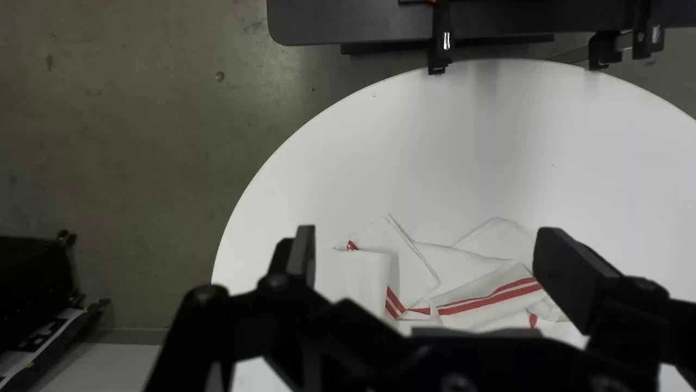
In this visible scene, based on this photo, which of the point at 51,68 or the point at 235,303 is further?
the point at 51,68

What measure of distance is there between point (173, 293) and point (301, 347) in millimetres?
1879

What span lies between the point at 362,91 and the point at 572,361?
1.883ft

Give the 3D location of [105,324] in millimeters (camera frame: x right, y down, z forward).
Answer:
(-1129, 597, 1862)

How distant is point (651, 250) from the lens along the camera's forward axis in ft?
1.96

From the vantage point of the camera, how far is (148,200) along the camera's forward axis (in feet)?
5.56

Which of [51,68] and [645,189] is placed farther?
[51,68]

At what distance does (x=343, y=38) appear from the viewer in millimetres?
509

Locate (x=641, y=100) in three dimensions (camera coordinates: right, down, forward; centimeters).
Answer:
(41.2, -13.3, 55.9)

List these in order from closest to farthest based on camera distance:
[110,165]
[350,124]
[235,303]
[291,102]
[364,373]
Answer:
[364,373]
[235,303]
[350,124]
[291,102]
[110,165]

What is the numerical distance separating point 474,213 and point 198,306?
57.7 centimetres

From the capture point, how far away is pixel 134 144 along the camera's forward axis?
165.7 cm

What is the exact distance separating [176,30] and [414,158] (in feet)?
4.33

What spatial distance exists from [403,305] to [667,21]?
50.2 cm

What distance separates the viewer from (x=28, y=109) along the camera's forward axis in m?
1.70

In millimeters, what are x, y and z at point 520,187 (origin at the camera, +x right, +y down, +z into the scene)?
(264, -13, 610)

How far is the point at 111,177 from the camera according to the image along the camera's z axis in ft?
5.58

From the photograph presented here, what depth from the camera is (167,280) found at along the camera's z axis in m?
1.76

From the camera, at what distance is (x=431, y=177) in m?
0.63

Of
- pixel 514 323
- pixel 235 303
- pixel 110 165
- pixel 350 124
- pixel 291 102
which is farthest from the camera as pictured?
pixel 110 165

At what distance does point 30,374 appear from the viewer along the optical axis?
1.46m

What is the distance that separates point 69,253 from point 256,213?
158.5cm

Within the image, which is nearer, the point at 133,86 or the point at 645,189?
the point at 645,189
